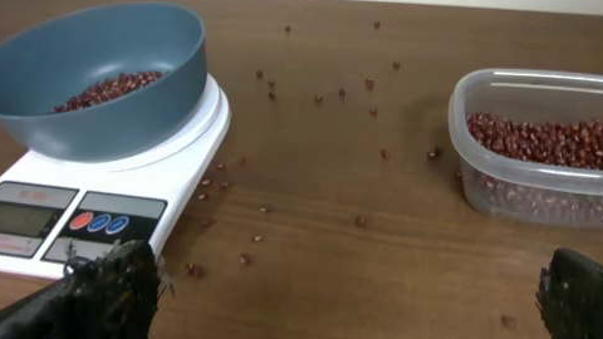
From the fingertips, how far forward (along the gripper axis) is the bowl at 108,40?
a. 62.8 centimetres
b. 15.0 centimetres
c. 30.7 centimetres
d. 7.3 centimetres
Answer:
c
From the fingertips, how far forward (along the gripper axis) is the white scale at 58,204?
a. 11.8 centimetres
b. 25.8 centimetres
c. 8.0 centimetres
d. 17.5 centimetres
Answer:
d
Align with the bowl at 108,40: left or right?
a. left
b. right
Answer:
a
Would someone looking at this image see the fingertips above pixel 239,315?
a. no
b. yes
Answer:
b
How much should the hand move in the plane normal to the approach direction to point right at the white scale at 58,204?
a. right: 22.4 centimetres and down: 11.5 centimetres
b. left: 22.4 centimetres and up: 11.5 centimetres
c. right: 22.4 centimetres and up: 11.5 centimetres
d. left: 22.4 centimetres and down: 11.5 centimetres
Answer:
d
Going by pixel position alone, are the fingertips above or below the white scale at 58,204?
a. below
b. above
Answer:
a
